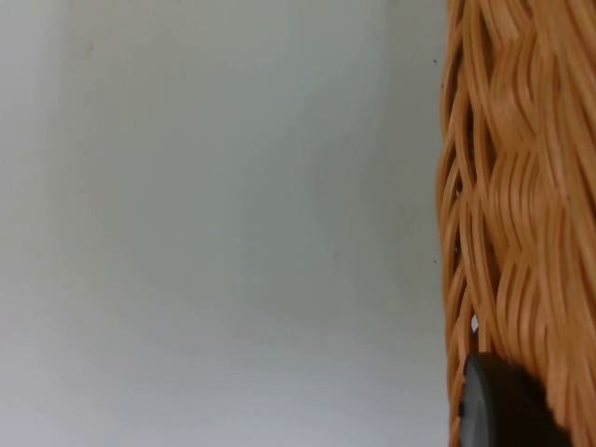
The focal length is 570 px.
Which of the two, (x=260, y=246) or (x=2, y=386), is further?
(x=260, y=246)

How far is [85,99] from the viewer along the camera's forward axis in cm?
26.6

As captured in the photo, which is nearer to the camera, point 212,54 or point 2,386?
point 2,386

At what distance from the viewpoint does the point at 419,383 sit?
0.310m

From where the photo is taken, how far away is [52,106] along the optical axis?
0.853ft

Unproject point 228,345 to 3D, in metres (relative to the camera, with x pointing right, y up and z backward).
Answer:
(-0.035, -0.054, -0.274)

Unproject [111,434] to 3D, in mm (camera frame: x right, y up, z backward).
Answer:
(-83, -87, -250)

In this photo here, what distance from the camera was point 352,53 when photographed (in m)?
0.323

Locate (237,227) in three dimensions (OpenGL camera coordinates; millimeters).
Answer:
(-32, 3, -284)

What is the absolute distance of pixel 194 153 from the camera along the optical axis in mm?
281

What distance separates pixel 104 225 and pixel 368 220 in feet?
0.446

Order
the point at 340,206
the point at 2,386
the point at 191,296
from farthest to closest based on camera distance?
1. the point at 340,206
2. the point at 191,296
3. the point at 2,386

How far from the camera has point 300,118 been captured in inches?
12.02

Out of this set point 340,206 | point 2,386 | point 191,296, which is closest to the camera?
point 2,386

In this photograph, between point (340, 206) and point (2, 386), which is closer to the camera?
point (2, 386)

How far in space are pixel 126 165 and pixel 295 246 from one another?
9.2 centimetres

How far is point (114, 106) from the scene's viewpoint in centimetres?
27.0

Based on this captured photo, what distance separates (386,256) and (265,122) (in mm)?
97

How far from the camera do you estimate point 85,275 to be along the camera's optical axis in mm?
255

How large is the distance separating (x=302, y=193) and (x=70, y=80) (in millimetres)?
122

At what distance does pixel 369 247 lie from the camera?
1.016 feet

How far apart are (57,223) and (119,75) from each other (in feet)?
0.249
